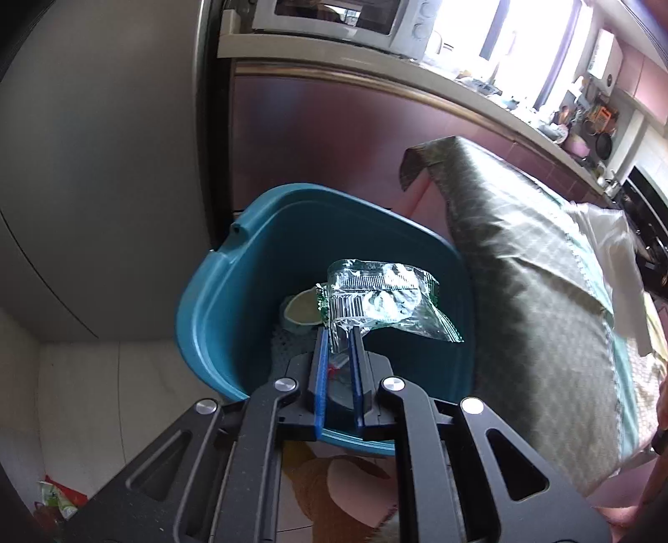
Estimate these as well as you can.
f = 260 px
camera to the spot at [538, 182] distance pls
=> About 13.0 in.
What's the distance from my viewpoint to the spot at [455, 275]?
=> About 8.4 in.
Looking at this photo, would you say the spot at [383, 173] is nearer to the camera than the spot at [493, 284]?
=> No.
